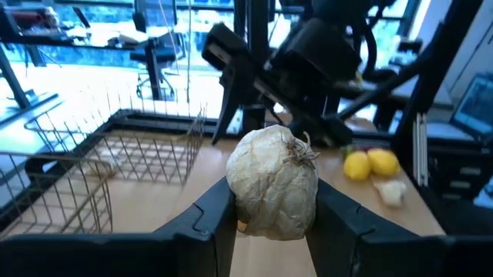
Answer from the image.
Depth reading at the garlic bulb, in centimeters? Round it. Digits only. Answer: 8
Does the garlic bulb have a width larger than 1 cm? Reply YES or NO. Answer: YES
